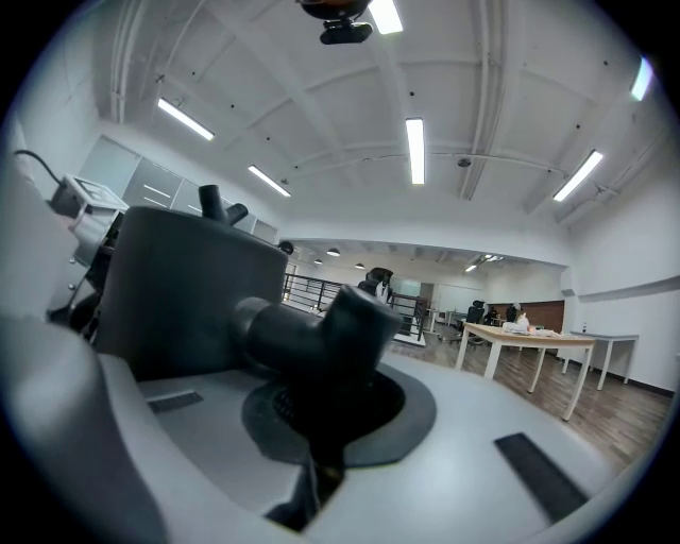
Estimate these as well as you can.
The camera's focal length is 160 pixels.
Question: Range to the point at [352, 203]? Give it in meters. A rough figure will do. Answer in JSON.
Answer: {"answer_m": 4.65}

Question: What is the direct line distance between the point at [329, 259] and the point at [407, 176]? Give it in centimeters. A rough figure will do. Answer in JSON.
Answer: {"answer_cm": 393}

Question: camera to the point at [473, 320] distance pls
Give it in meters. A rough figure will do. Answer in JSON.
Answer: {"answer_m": 3.27}

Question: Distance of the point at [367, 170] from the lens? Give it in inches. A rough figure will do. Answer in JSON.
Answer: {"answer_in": 147}

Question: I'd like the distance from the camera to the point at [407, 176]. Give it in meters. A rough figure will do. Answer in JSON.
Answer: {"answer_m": 3.53}

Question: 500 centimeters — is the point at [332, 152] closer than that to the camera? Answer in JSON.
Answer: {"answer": true}

